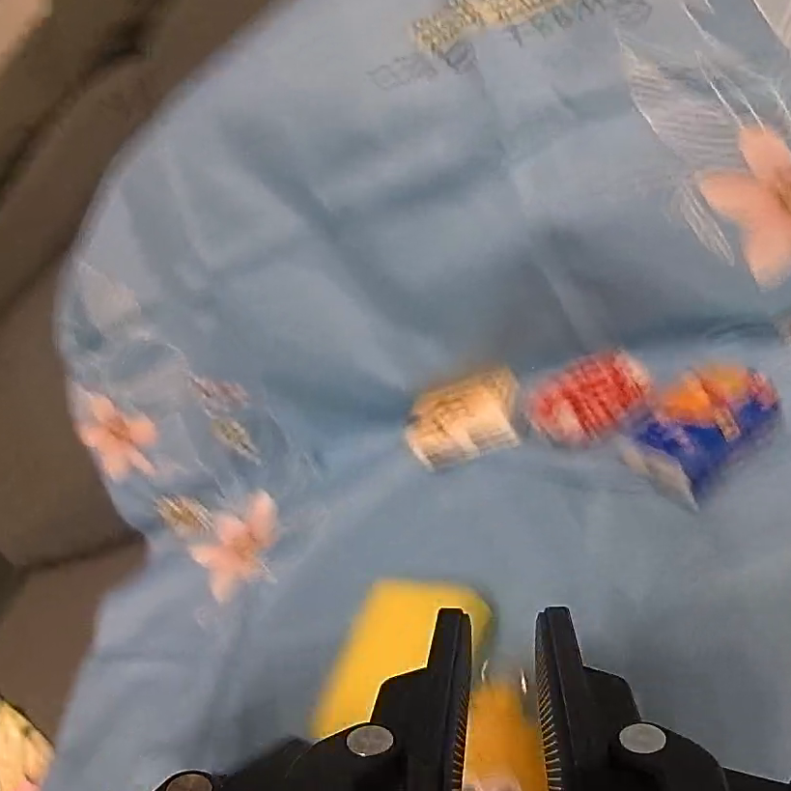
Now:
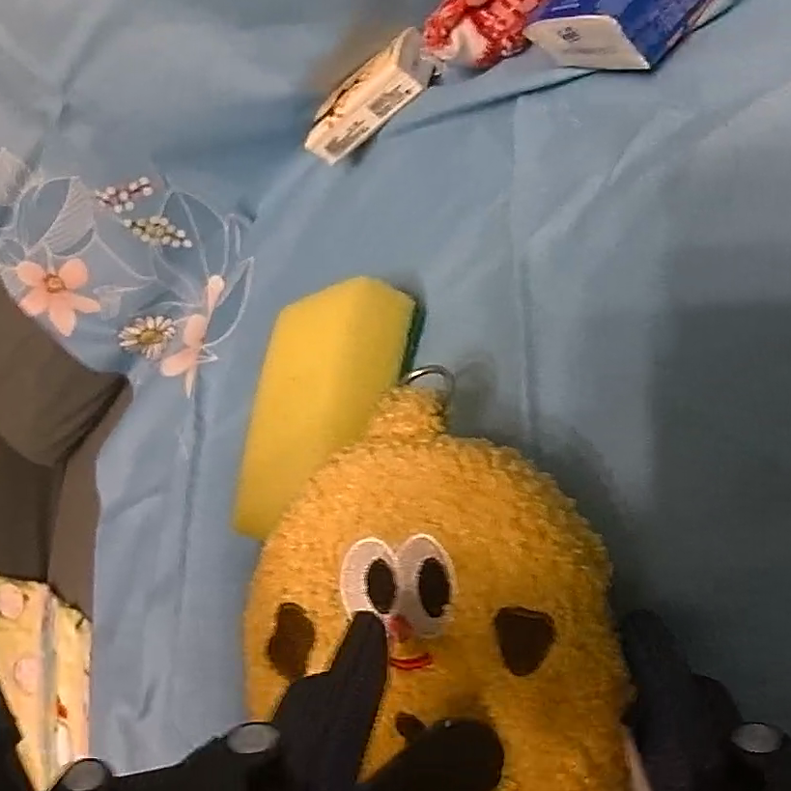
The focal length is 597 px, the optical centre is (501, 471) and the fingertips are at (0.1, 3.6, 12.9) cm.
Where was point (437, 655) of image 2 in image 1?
out of view
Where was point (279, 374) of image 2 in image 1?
[379, 635]
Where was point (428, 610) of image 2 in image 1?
out of view
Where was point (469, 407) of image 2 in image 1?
[534, 701]
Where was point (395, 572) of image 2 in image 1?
out of view
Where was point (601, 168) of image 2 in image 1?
[649, 568]
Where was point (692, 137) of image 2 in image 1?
[712, 566]
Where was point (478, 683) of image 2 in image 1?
out of view
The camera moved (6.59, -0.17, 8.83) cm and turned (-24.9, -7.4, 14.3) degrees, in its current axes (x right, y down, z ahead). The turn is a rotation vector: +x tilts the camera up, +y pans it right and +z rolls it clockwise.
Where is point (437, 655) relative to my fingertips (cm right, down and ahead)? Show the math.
Same point in image 1: out of view, so can't triangulate
Depth ~ 12.3 cm
Right of the camera = (x - centre x) * depth / focal length = (437 - 501) * 12.3 / 597 = -1.3 cm
Down from the camera = (y - centre y) * depth / focal length = (655 - 471) * 12.3 / 597 = 3.8 cm
Offset = (right, down, depth) - fingertips = (-1.3, 3.8, 12.3) - (0.1, 3.6, 12.9) = (-1.4, 0.2, -0.6) cm
Between the fingers? yes
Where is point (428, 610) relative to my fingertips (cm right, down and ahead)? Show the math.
Same point in image 1: out of view, so can't triangulate
Depth ~ 12.5 cm
Right of the camera = (x - centre x) * depth / focal length = (428 - 501) * 12.5 / 597 = -1.5 cm
Down from the camera = (y - centre y) * depth / focal length = (610 - 471) * 12.5 / 597 = 2.9 cm
Offset = (right, down, depth) - fingertips = (-1.5, 2.9, 12.5) - (0.1, 3.6, 12.9) = (-1.6, -0.7, -0.4) cm
Between the fingers? yes
